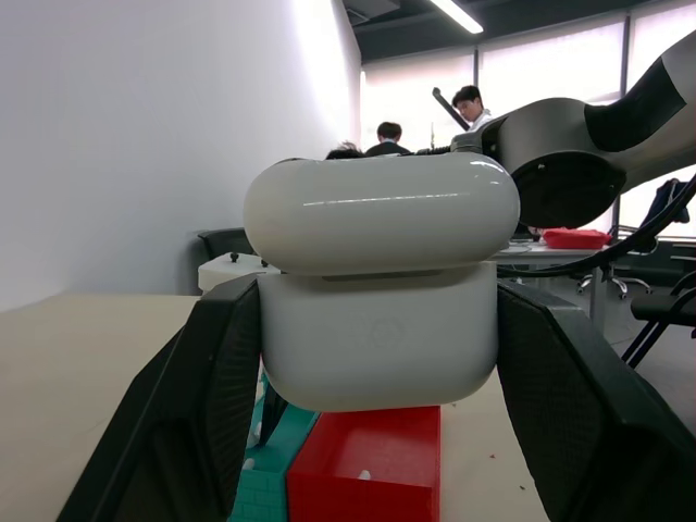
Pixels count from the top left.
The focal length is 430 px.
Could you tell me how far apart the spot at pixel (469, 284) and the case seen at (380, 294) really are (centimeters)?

About 1.8 cm apart.

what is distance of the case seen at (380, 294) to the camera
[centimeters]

It's about 8.7 cm away.

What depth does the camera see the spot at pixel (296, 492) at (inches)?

Looks like 8.2 in.

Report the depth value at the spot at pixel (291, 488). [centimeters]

20.8 cm from the camera.

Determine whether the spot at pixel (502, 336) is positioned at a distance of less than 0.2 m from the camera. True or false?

true

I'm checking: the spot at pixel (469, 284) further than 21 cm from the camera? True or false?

false

